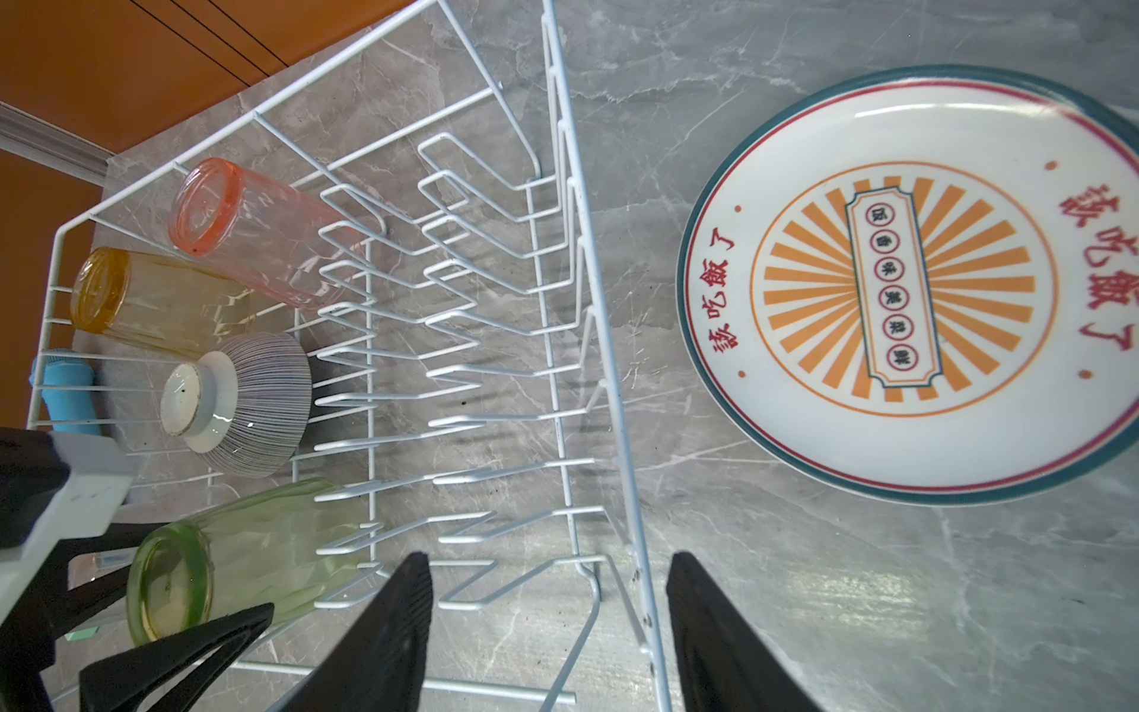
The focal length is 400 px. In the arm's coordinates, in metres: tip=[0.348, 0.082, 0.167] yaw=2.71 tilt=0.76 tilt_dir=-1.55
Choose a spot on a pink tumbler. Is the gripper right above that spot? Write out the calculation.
Pink tumbler: at (247, 223)
Going straight down, the gripper lands at: (654, 488)
Error right in the picture ≈ -0.234 m
Error up in the picture ≈ 0.153 m
Picture right, in the arm's axes = (cos(yaw), sin(yaw)) = (cos(2.71), sin(2.71)) = (-0.908, 0.418)
Picture up, in the arm's axes = (-sin(yaw), cos(yaw)) = (-0.418, -0.908)
Move = error right * picture right + error up * picture up = -0.234 * (-0.908, 0.418) + 0.153 * (-0.418, -0.908) = (0.149, -0.237) m
Target = tip + move = (0.348, 0.082) + (0.149, -0.237) = (0.497, -0.155) m
Length of the move = sqrt(0.149^2 + (-0.237)^2) = 0.280 m
Lined up (within 0.02 m)? 0.280 >= 0.02, so no
